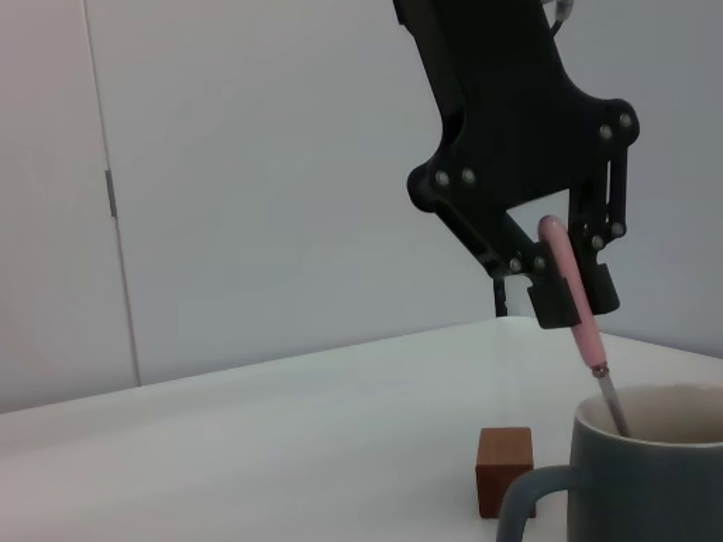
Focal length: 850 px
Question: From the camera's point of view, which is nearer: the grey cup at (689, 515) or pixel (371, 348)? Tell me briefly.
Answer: The grey cup at (689, 515), I think.

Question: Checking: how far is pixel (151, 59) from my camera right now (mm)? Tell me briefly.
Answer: Somewhere near 794 millimeters.

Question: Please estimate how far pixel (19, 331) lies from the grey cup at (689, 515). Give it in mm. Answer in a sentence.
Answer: The distance is about 642 millimeters.

